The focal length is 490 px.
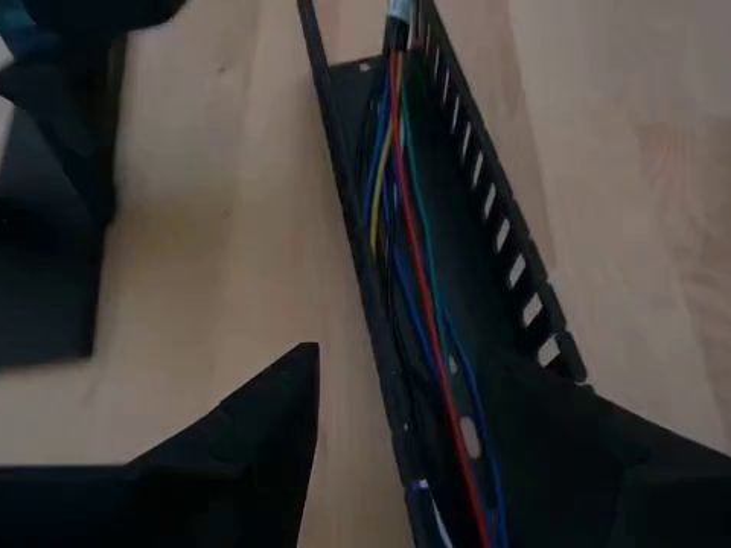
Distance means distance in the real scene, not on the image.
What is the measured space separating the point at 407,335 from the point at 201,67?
0.178m

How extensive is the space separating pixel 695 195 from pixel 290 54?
0.634 feet

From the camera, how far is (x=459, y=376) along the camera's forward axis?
0.548 feet

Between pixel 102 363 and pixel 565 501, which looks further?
pixel 102 363

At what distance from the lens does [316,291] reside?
0.620 feet

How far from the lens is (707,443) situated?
0.152 metres

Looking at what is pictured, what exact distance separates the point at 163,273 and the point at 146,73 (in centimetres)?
12.0

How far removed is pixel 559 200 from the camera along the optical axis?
0.646 ft

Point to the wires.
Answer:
(402, 258)

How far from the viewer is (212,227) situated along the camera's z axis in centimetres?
20.7

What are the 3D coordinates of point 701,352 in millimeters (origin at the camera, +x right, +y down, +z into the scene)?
(112, 26, 165)

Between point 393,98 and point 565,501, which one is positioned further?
point 393,98

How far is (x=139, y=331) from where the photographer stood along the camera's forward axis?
0.189m

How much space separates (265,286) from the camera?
0.192 m

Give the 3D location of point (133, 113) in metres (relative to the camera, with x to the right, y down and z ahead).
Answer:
(-0.115, -0.079, 0.241)

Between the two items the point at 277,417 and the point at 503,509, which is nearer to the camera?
the point at 277,417

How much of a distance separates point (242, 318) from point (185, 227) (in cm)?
5.2

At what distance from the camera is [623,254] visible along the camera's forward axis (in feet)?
0.603
